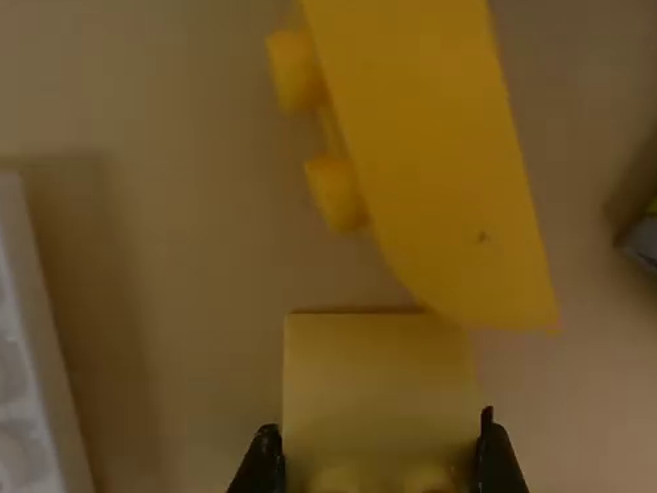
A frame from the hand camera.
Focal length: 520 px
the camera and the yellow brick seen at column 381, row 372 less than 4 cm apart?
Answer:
No
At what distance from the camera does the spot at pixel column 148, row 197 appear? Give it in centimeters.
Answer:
The depth is 9.2 cm.
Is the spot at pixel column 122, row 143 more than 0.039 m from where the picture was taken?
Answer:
Yes
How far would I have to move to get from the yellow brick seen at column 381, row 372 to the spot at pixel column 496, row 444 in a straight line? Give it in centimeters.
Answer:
About 2.1 cm, straight-line.
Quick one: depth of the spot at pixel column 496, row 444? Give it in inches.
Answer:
3.0 in.
